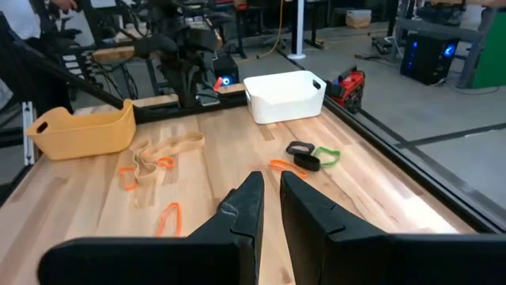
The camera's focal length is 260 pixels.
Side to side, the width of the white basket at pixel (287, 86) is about nineteen centimetres.
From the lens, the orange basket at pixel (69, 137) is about fifty-four centimetres away.
